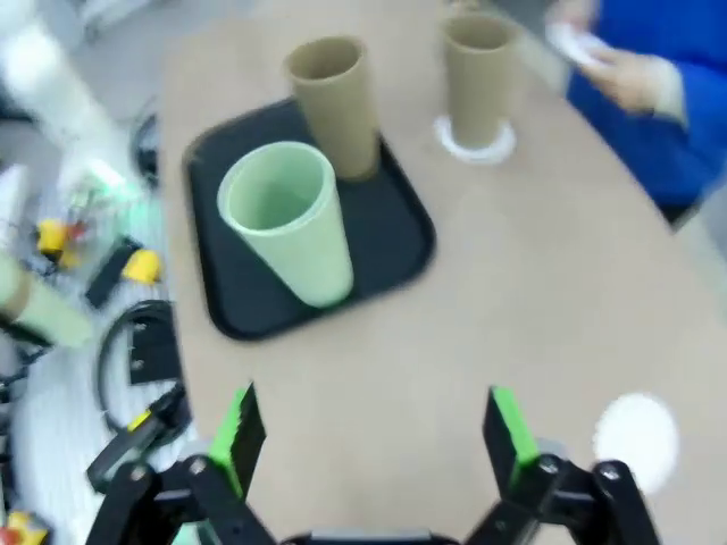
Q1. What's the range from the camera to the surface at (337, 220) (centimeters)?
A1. 32.4 cm.

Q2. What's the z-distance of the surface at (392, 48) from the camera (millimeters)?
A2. 606 mm.

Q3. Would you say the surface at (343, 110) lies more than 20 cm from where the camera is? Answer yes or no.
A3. Yes.

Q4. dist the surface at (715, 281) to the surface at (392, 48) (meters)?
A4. 1.536 m.

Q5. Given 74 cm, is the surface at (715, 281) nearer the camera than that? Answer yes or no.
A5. No.

